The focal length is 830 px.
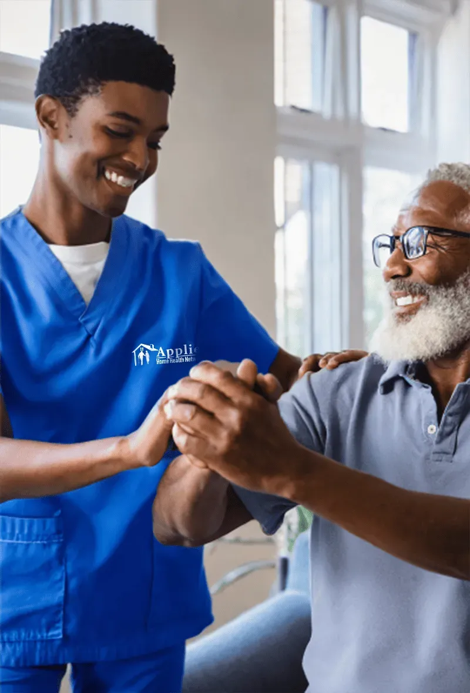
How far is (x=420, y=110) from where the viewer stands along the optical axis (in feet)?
10.5

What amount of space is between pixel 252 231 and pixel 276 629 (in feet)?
3.46

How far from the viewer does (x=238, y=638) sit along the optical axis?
170 centimetres

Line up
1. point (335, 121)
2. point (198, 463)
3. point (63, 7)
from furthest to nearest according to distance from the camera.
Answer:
point (335, 121)
point (63, 7)
point (198, 463)

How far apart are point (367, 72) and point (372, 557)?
2436 millimetres

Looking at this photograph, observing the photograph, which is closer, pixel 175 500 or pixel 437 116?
pixel 175 500

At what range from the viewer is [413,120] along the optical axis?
3242 millimetres

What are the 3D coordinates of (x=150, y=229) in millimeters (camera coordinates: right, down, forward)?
(-153, -210, 1498)

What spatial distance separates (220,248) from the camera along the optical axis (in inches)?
87.4

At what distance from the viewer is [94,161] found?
128cm

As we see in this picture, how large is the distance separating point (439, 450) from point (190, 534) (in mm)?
379

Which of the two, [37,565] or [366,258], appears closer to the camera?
[37,565]

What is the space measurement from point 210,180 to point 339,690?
140 centimetres

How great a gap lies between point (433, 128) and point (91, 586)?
2.36 meters

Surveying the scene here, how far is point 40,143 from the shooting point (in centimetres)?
134

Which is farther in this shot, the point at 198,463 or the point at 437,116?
the point at 437,116

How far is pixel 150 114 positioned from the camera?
130 centimetres

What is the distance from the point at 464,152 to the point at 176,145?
53.2 inches

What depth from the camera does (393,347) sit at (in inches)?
48.4

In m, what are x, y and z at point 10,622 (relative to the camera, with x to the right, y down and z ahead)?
(-0.35, 0.43, 1.31)

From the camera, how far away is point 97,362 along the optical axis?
4.36ft

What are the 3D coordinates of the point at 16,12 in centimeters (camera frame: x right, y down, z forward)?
(-47, -71, 177)

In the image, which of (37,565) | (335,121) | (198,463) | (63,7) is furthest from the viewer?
(335,121)
